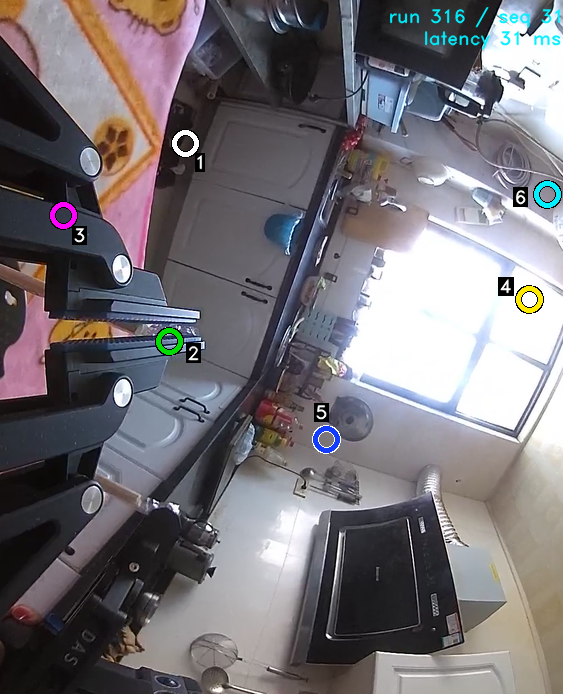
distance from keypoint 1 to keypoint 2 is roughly 1.64 m
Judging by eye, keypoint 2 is 0.10 m from the camera.
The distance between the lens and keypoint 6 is 1.29 m.
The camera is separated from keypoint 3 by 0.05 m.
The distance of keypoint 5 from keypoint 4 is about 1.71 m.
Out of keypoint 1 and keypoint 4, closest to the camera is keypoint 1.
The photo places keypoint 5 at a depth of 2.20 m.
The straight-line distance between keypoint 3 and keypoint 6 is 2.09 m.
